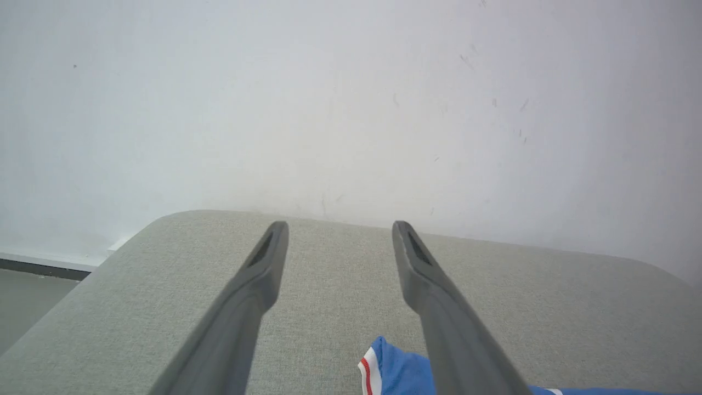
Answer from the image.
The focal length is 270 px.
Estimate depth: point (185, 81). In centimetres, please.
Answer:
approximately 55.5 cm
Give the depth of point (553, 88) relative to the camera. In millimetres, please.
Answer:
approximately 556 mm
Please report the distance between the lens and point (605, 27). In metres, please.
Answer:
approximately 0.504 m
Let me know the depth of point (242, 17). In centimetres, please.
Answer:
approximately 50.9 cm
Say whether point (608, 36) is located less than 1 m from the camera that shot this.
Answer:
yes
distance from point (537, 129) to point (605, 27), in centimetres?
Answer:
approximately 22.4 cm
